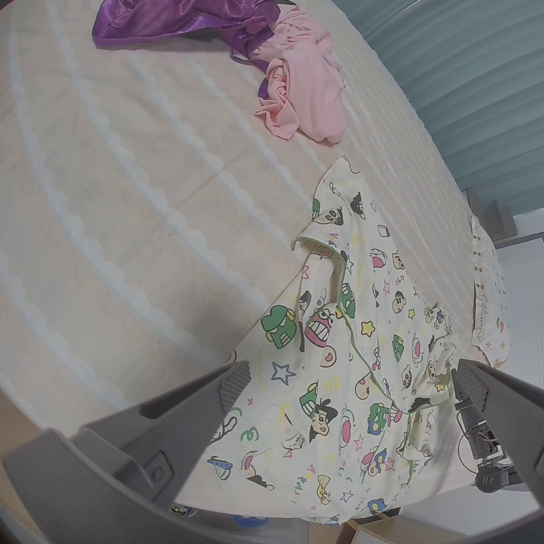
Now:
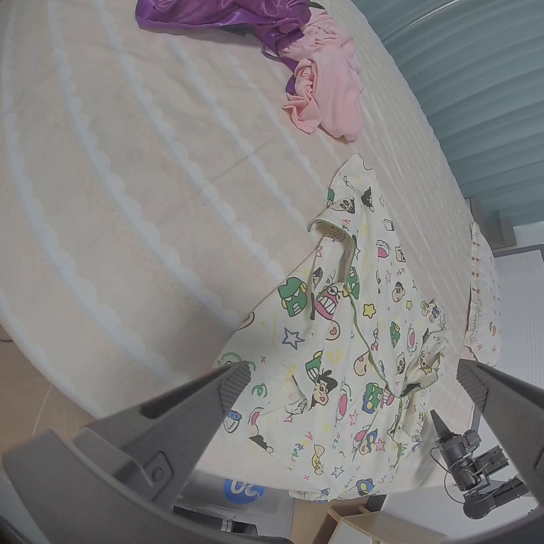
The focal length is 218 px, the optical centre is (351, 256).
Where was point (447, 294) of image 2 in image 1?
[451, 295]
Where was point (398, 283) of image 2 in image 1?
[398, 293]
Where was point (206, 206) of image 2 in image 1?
[173, 236]
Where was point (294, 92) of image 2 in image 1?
[267, 96]
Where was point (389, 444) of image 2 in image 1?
[399, 462]
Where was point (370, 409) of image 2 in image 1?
[376, 430]
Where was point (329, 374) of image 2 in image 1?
[328, 404]
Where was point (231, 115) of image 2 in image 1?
[196, 129]
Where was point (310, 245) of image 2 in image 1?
[295, 266]
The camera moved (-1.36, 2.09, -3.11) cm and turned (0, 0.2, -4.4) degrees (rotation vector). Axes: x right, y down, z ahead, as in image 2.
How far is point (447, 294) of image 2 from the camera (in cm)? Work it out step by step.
In image 1: (451, 295)
Lens distortion: too large to triangulate
Estimated depth: about 67.7 cm
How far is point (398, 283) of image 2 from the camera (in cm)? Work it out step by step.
In image 1: (398, 293)
Lens distortion: small
With the camera's turn undone = (398, 293) rotated by (0, -0.2, 4.4) degrees = (394, 296)
Parallax in y = 296 - 283 = 13 px
Pixels from centre = 296 - 256 = 40 px
Depth = (focal length * move down - pixels from centre * move ahead) / parallax = (218 * 2.09 - 40 * (-3.11)) / 13 = (455.62 - (-124.4)) / 13 = 580.02 / 13 = 44.6 cm
